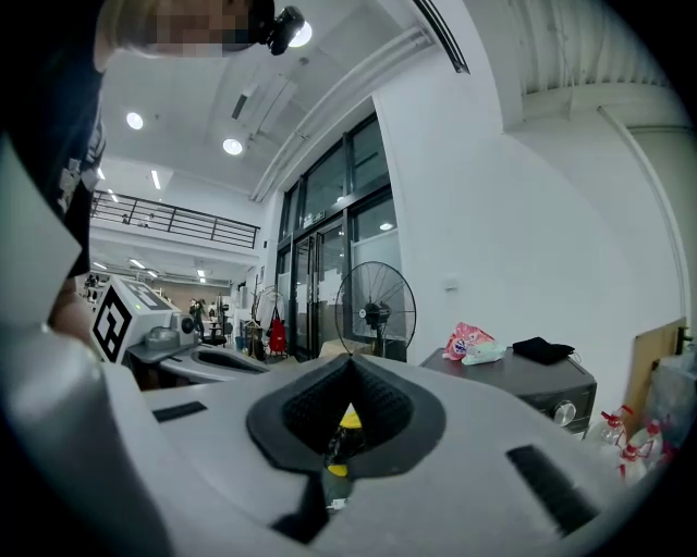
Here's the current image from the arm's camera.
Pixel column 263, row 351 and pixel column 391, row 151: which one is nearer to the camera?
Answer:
Of pixel column 263, row 351 and pixel column 391, row 151, nearest the camera position is pixel column 391, row 151.
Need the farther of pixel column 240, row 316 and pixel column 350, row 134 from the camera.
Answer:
Between pixel column 240, row 316 and pixel column 350, row 134, the one lying at greater depth is pixel column 240, row 316.
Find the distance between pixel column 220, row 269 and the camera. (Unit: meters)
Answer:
The camera depth at pixel column 220, row 269 is 4.41 m.
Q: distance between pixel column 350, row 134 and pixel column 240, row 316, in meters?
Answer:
Measured in 3D, the distance from pixel column 350, row 134 to pixel column 240, row 316 is 5.27 m.
